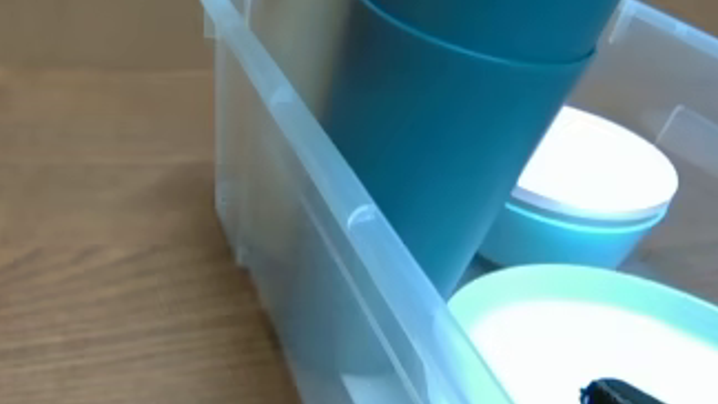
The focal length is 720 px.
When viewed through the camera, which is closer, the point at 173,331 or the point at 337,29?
the point at 337,29

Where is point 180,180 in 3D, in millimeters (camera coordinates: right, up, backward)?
(-115, 13, -455)

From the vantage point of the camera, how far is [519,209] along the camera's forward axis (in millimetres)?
388

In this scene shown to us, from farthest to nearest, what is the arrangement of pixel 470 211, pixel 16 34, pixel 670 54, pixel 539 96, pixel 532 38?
pixel 16 34 → pixel 670 54 → pixel 470 211 → pixel 539 96 → pixel 532 38

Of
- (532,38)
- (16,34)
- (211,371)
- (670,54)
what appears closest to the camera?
(532,38)

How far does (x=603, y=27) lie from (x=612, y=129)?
228 mm

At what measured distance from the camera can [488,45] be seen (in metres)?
0.233

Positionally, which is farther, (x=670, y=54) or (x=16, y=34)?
(x=16, y=34)

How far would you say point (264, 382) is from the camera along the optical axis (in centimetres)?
33.0

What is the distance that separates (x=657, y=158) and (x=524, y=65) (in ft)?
0.755

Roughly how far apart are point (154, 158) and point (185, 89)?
11.3 centimetres

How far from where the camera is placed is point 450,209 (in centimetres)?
28.3

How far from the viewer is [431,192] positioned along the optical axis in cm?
27.5

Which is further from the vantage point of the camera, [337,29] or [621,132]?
[621,132]

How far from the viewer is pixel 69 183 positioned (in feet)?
1.401

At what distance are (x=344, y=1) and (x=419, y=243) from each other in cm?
10.3

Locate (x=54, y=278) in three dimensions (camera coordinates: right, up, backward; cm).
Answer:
(-15.7, -4.0, -35.4)

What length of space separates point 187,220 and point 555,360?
0.687 feet

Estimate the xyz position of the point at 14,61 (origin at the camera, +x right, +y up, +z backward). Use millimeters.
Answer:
(-285, 116, -553)

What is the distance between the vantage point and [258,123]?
301mm

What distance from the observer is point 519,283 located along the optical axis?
36.7cm

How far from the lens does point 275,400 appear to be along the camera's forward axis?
323 millimetres

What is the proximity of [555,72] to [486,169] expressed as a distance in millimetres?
45
